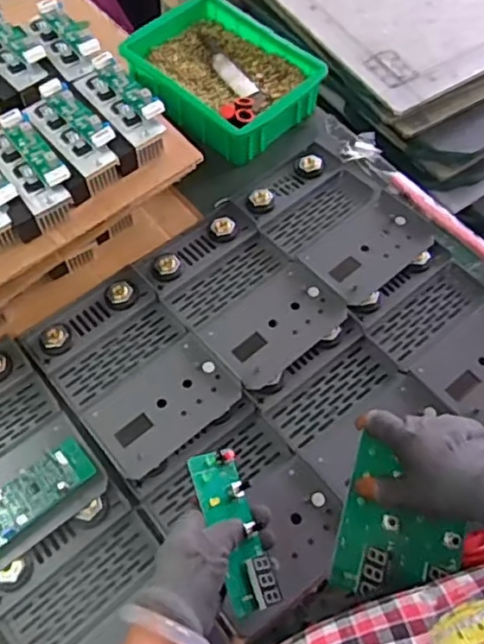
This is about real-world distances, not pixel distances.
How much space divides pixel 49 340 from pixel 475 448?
464mm

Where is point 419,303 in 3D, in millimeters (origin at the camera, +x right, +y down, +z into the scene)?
(213, -23, 771)

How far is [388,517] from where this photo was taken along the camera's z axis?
0.515m

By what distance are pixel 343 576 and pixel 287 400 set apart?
224 mm

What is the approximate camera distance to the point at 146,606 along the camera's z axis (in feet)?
1.499

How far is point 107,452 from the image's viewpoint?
2.138ft

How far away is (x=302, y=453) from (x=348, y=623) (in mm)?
345

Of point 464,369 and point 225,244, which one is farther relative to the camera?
point 225,244

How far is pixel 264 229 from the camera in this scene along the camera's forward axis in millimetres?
802

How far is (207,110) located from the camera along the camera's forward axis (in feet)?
2.736

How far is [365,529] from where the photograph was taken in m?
0.526

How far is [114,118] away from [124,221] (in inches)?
5.68

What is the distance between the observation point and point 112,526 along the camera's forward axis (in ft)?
2.116

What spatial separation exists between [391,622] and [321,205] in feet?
1.933

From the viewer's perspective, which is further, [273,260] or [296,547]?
[273,260]

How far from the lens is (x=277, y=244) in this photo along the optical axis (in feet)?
2.601

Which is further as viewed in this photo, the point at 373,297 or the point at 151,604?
the point at 373,297

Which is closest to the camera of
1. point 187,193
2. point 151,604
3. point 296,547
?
point 151,604

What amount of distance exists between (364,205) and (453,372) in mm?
242

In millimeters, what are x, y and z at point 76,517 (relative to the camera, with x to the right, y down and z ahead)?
(-162, 191, 640)

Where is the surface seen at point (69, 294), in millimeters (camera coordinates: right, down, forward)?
(-207, -33, 774)

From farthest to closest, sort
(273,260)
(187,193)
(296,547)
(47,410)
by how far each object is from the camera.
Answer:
(187,193)
(273,260)
(47,410)
(296,547)

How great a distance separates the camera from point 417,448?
49.3 cm
